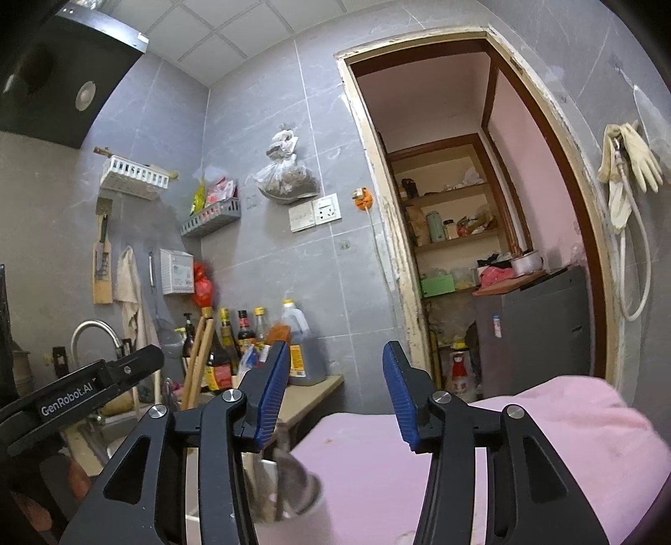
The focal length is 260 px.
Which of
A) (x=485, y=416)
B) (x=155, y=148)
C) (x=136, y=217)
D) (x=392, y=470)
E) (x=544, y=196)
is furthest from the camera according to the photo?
(x=544, y=196)

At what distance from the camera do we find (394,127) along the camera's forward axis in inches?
75.42

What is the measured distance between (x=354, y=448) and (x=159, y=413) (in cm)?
31.8

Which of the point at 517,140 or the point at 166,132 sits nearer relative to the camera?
the point at 166,132

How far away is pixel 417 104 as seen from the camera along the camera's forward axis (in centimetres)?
162.8

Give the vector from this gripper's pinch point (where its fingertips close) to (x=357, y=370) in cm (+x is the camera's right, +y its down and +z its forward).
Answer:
(7.3, 23.2, 60.3)

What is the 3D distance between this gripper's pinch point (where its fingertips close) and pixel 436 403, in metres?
0.062

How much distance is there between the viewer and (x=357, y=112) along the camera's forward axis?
0.765 meters

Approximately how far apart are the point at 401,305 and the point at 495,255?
1.450 metres

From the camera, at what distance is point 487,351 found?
115.1 cm

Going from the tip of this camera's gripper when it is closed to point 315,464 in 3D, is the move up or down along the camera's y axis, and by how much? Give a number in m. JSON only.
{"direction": "down", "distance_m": 0.210}

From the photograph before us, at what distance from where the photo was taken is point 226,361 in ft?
2.293

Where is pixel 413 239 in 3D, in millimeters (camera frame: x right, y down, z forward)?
(626, -314, 1919)

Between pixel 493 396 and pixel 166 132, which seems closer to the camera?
pixel 166 132

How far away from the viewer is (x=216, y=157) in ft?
3.289

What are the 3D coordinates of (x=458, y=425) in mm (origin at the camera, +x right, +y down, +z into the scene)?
(41, 47, 67)

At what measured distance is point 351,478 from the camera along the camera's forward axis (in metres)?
0.239

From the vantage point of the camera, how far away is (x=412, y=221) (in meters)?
1.946

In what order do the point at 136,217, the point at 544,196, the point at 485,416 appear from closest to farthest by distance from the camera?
the point at 485,416
the point at 136,217
the point at 544,196

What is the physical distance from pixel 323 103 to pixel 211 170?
0.577 m

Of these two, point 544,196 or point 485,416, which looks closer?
point 485,416

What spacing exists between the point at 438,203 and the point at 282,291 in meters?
1.649

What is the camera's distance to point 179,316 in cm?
82.2

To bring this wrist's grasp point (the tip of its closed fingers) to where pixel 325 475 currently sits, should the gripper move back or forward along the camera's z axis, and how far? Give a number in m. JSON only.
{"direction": "forward", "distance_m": 0.124}

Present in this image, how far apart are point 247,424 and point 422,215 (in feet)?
6.855

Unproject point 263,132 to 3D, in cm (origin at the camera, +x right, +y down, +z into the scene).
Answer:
(-28.1, -60.2, 90.2)

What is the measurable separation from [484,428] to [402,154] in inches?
86.36
